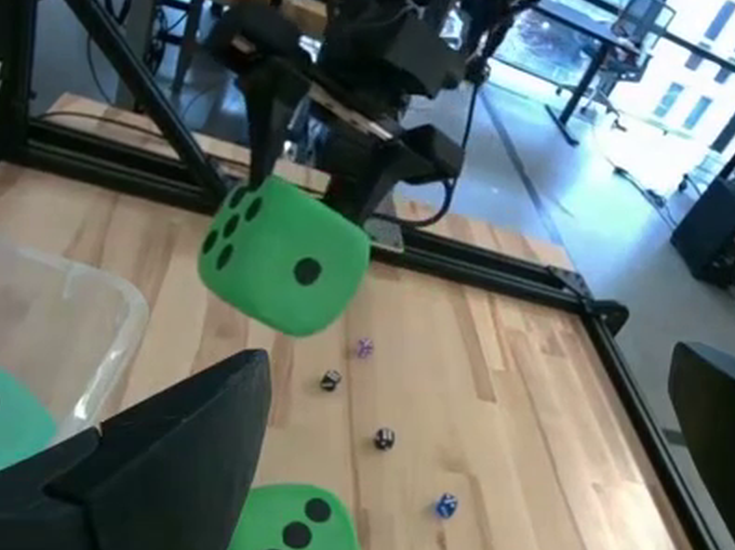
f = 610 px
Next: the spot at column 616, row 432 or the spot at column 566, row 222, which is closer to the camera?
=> The spot at column 616, row 432
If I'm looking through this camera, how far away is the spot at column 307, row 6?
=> About 155.7 centimeters
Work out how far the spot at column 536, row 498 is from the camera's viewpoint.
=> About 54.8 centimeters
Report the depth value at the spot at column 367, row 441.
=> About 53.4 centimeters
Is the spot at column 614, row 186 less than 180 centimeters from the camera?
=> Nope
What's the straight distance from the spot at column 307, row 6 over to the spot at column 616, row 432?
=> About 131.4 centimeters
